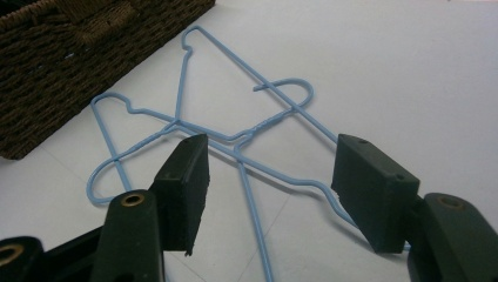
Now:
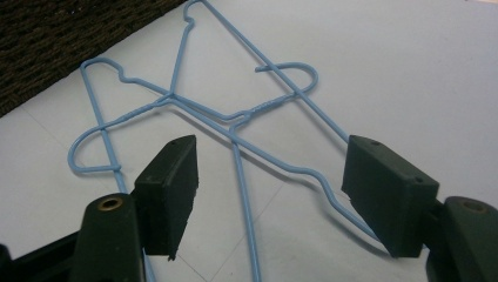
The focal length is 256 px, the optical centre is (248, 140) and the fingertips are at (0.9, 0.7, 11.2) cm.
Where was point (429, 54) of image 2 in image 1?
[418, 57]
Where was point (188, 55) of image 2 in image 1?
[189, 82]
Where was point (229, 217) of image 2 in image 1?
[241, 233]
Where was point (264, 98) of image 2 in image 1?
[264, 116]
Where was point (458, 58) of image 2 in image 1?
[447, 57]
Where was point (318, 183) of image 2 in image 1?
[322, 193]
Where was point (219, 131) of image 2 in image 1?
[224, 151]
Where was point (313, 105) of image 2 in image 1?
[310, 118]
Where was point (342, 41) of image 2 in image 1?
[333, 53]
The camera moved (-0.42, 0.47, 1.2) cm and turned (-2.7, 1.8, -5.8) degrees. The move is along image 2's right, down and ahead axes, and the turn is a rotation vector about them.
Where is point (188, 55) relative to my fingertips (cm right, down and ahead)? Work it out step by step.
In image 1: (189, 82)
Lens distortion: small
Without the rotation = (189, 82) rotated by (2.7, -1.8, 5.8) degrees = (187, 62)
Disparity in y = 62 - 55 = 7 px, too small to triangulate
Estimated depth ~ 29.1 cm
Right of the camera = (x - centre x) * depth / focal length = (188 - 248) * 29.1 / 256 = -6.8 cm
Down from the camera = (y - centre y) * depth / focal length = (55 - 140) * 29.1 / 256 = -9.7 cm
From the fingertips = (right, down, depth) - fingertips = (-6.8, -9.7, 29.1) - (0.9, 0.7, 11.2) = (-7.7, -10.4, 17.9) cm
Would closing now pinch that exact spot? no
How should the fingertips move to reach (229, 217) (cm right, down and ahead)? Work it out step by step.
In image 1: (241, 233)
Lens distortion: small
Without the rotation = (241, 233) rotated by (2.7, -1.8, 5.8) degrees = (224, 218)
Disparity in x = 224 - 229 = -5 px, too small to triangulate
Estimated depth ~ 17.0 cm
Right of the camera = (x - centre x) * depth / focal length = (229 - 248) * 17.0 / 256 = -1.3 cm
Down from the camera = (y - centre y) * depth / focal length = (217 - 140) * 17.0 / 256 = 5.1 cm
From the fingertips = (right, down, depth) - fingertips = (-1.3, 5.1, 17.0) - (0.9, 0.7, 11.2) = (-2.2, 4.4, 5.8) cm
Would closing now pinch that exact spot? no
